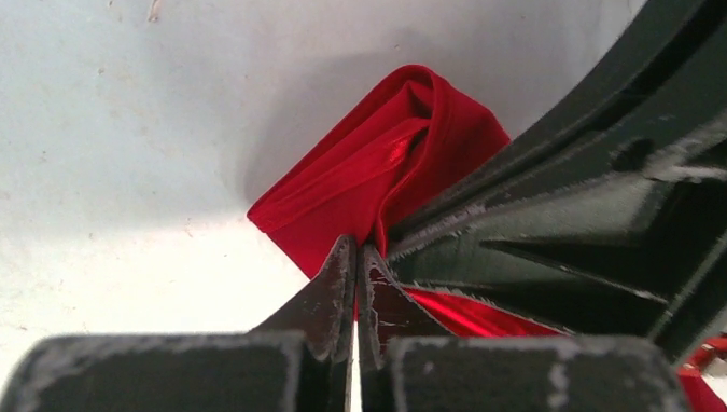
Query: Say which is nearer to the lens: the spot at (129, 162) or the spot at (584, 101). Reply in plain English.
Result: The spot at (584, 101) is in front.
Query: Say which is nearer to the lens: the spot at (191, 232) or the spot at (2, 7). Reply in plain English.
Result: The spot at (2, 7) is in front.
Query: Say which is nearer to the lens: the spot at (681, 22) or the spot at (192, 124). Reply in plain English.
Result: The spot at (681, 22) is in front.
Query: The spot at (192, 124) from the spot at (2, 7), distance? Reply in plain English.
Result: About 59 millimetres apart.
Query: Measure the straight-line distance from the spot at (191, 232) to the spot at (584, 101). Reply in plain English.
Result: I'd say 132 millimetres.
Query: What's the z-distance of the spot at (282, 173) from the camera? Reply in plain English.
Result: It's about 165 millimetres away.
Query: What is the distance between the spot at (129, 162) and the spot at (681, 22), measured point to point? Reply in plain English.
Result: Estimated: 158 millimetres.
